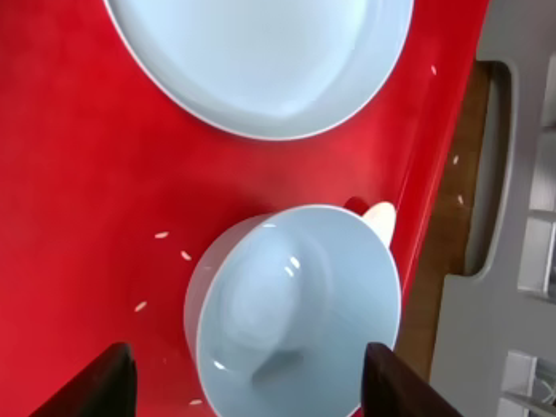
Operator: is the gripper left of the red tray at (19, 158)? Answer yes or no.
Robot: no
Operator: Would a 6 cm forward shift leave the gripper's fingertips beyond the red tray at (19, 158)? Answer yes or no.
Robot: no
